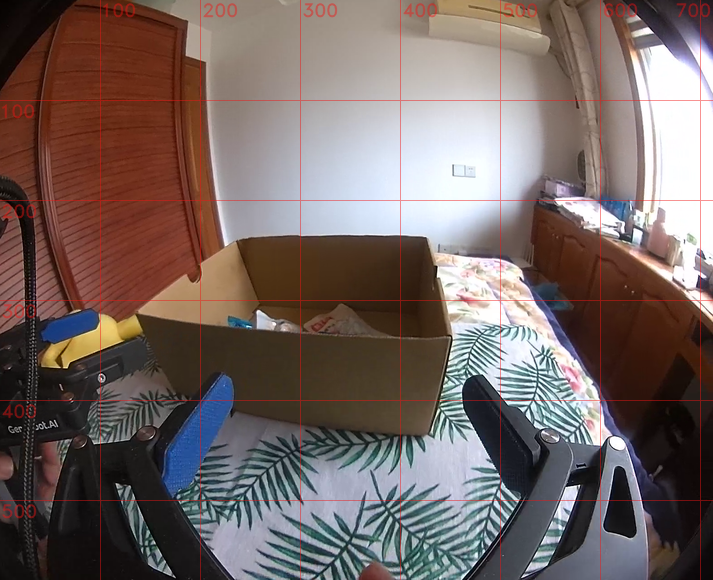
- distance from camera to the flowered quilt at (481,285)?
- 105.0 cm
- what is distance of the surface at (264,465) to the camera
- 20.6 cm
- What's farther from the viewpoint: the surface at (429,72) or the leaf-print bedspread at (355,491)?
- the surface at (429,72)
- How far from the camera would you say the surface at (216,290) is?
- 36.2 cm
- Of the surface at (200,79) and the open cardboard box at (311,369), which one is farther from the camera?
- the surface at (200,79)
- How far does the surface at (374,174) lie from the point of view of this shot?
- 183.7 cm
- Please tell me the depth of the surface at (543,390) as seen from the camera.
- 25.7 cm
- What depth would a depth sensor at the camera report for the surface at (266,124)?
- 173.4 cm
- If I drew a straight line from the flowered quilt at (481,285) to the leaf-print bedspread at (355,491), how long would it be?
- 101.9 cm
